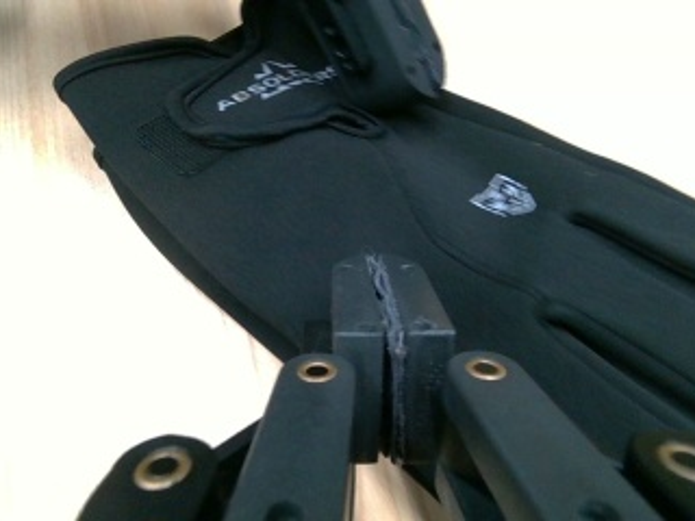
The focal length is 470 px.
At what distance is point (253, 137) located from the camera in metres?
0.157

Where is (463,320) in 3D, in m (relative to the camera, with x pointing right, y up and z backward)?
(0.029, -0.015, -0.119)

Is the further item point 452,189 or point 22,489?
point 452,189

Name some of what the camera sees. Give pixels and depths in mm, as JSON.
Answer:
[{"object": "glove", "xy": [418, 196], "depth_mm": 145}]

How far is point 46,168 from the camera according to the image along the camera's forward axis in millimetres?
162

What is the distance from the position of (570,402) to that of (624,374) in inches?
0.69

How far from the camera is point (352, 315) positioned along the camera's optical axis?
0.080m

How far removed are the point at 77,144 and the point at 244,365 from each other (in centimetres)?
10.9

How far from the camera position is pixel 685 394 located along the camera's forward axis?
0.345ft

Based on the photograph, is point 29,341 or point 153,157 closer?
point 29,341

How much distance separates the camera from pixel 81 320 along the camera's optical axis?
0.442 feet

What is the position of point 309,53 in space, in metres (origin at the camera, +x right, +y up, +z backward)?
(-0.014, 0.076, -0.172)

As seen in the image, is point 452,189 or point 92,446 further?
point 452,189

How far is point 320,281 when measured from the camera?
121 mm

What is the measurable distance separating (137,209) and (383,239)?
0.253ft

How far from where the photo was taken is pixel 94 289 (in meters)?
0.139

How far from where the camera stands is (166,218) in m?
0.135
